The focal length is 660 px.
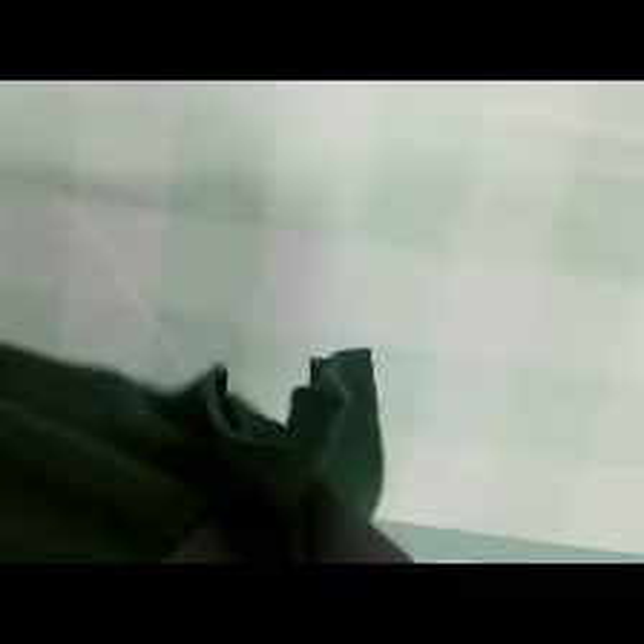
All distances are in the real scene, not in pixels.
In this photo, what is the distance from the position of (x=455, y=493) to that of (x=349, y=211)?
13.5 cm

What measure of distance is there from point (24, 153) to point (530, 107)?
202 mm

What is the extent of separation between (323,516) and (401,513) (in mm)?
159

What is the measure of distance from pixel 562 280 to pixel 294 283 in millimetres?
112

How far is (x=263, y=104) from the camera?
26.0 cm

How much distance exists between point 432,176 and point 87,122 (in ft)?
0.458

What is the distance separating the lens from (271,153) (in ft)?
0.867

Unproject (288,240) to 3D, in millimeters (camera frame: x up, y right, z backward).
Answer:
(49, 4, -274)

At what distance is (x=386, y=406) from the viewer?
29.1 cm

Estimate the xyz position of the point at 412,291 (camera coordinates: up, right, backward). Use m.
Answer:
(0.028, 0.056, -0.279)

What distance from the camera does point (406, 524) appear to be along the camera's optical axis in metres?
0.303

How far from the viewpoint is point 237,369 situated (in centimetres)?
28.8

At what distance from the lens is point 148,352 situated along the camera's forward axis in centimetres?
28.6

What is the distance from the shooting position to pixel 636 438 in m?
0.294

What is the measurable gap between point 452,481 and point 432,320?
0.246 feet

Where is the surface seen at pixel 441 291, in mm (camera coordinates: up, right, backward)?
(28, 69, -279)

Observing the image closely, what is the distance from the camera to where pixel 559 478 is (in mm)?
298

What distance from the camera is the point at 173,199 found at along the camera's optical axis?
0.885 ft
